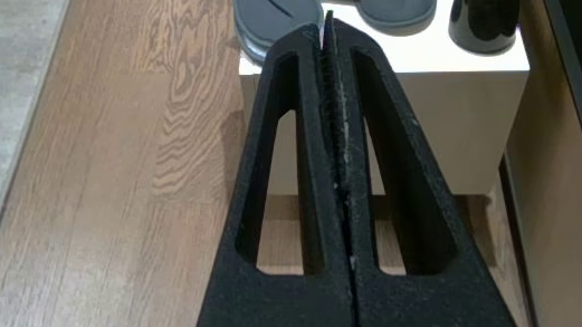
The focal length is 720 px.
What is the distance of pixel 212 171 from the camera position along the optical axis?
4.361 ft

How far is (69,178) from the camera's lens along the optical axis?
132.6cm

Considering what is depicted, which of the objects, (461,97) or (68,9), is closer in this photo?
(461,97)

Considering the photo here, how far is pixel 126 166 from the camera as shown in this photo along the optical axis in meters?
1.340

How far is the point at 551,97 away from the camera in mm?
1009

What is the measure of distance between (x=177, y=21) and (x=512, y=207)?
796 millimetres

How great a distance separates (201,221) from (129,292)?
0.561 feet

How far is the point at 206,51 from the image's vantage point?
1.499 m

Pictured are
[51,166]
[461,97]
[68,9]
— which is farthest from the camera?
[68,9]

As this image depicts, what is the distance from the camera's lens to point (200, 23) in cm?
154.8

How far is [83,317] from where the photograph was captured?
117.6 centimetres

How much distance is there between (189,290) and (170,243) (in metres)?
0.096

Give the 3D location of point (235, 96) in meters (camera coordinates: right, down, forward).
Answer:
(-0.117, -0.138, 1.427)

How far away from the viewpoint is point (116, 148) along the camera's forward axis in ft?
4.474

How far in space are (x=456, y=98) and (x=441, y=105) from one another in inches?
0.90

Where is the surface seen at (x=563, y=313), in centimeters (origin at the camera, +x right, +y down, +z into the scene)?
(36.0, 19.6, 100.2)

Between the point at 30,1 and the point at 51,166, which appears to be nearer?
the point at 51,166

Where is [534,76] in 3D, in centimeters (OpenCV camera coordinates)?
(36.3, -13.4, 108.9)

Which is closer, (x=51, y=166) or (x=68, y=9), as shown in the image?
(x=51, y=166)

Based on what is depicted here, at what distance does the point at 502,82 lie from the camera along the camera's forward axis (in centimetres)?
96.6

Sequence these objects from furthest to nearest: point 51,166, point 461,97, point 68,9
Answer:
1. point 68,9
2. point 51,166
3. point 461,97

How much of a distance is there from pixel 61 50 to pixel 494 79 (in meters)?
0.951

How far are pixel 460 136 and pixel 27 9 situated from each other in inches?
40.98
